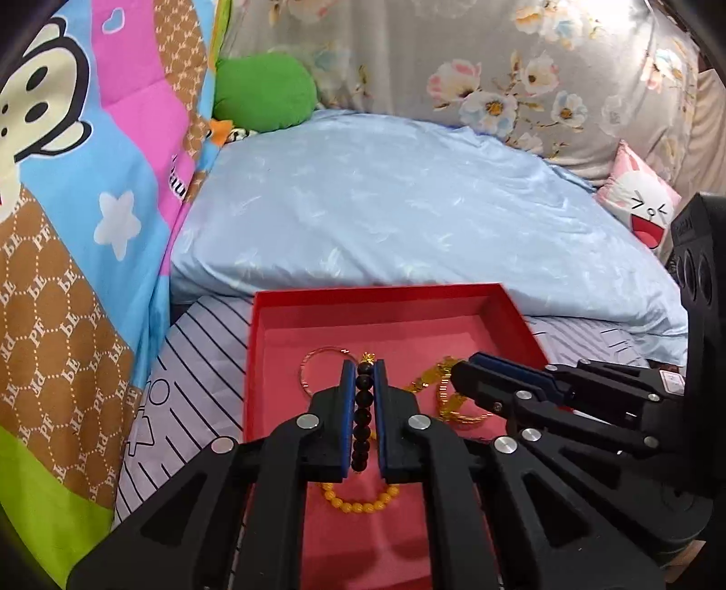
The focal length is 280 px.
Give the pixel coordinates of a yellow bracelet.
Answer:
[359, 508]

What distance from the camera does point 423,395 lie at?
22.1 cm

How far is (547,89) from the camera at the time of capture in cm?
62.3

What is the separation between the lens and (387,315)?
264 mm

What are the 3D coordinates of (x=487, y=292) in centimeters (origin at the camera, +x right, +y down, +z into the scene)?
(12.9, -0.3, 27.0)

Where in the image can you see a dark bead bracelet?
[363,408]

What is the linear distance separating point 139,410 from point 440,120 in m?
1.084

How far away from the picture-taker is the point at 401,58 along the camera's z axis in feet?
2.117

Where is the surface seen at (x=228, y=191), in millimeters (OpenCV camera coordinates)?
(-196, -150, 354)

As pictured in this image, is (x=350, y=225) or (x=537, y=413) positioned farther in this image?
(x=350, y=225)

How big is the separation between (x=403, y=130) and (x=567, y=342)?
0.737m

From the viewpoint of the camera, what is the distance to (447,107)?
0.781 metres

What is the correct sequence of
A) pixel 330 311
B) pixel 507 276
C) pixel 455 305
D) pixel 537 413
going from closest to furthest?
1. pixel 537 413
2. pixel 330 311
3. pixel 455 305
4. pixel 507 276

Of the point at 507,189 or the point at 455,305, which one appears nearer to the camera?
the point at 455,305

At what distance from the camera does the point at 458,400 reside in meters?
0.205

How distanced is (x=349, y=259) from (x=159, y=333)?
218mm

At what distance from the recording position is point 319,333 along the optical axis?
0.253 meters

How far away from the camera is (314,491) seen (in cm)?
15.6

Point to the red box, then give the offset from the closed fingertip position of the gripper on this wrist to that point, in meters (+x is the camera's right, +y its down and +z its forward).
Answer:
(377, 298), offset (0.013, -0.031, 0.117)

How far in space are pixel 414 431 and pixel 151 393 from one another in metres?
0.234
